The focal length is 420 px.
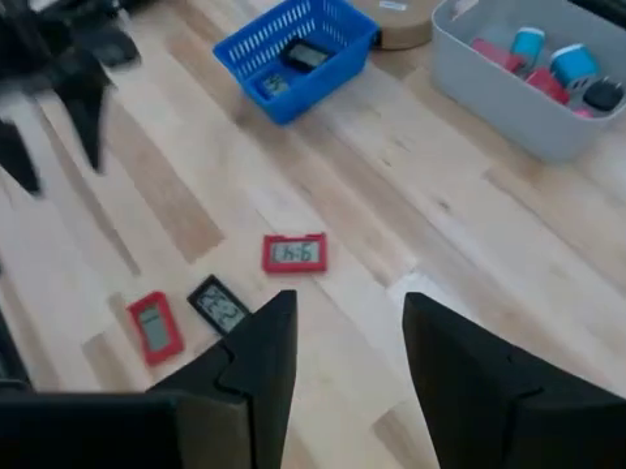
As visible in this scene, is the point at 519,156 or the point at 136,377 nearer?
the point at 136,377

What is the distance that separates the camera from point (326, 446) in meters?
0.35

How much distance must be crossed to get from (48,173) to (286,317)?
21.07 inches

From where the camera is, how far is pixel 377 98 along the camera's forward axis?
1.595ft

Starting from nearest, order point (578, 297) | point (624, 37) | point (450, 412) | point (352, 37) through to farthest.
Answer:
point (450, 412), point (578, 297), point (624, 37), point (352, 37)

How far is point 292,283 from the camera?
0.41m

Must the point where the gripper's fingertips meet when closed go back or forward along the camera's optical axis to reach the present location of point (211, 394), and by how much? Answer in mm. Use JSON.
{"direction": "back", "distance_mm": 51}

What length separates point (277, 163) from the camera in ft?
1.54

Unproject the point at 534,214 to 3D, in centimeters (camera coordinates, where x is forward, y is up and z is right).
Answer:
(40.3, 1.9, 21.1)

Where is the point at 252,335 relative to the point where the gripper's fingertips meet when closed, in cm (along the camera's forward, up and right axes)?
(-3.1, 0.0, -2.2)

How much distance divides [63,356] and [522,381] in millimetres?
455

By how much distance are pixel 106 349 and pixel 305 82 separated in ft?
1.10

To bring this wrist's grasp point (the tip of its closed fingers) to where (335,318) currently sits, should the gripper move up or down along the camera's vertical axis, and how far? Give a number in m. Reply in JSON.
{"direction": "down", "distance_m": 0.058}

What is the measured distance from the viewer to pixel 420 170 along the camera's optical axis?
44.0 cm

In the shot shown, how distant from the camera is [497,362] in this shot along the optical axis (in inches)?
2.66

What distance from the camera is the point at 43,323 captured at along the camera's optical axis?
42.8 cm

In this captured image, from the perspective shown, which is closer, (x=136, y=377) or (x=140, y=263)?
(x=136, y=377)

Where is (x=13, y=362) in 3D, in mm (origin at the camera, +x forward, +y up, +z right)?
(415, -127, -297)

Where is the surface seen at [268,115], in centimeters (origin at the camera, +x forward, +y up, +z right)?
(49.8, 14.0, -5.3)

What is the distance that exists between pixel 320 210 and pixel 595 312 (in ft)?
0.86

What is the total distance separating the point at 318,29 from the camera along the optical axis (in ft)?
1.74

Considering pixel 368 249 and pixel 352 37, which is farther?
pixel 352 37

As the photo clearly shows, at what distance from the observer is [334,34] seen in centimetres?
52.0

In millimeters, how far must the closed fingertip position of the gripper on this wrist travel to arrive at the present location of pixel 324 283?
297

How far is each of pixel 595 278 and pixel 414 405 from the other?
197 millimetres

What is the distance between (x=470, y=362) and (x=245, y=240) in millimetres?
377

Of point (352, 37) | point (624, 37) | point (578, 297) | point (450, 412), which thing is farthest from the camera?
point (352, 37)
